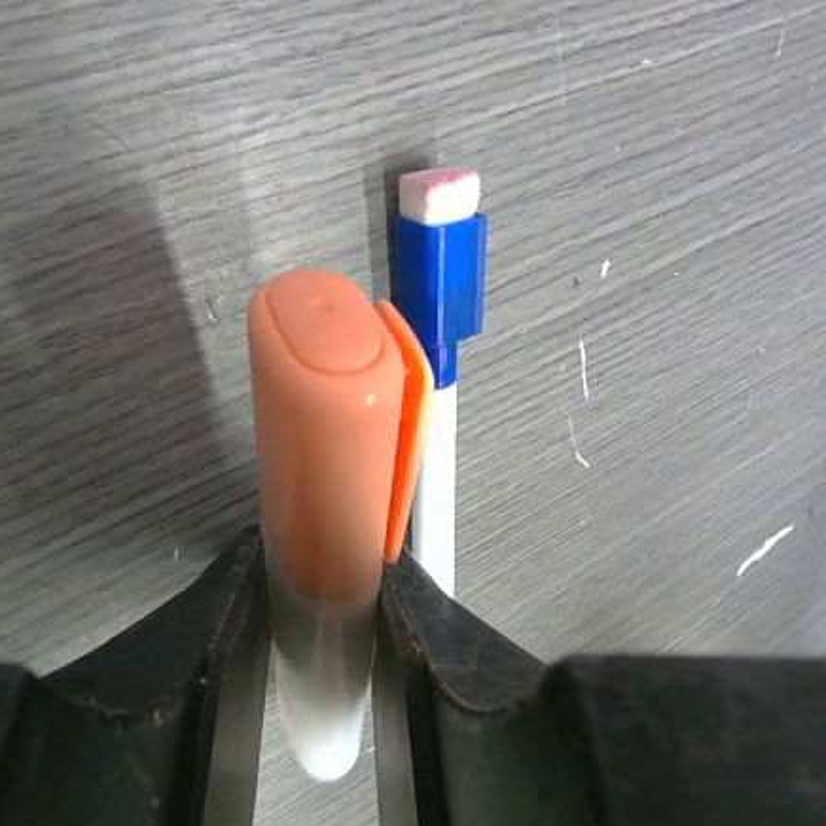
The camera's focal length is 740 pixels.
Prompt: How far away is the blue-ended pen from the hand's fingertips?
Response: 2.5 in

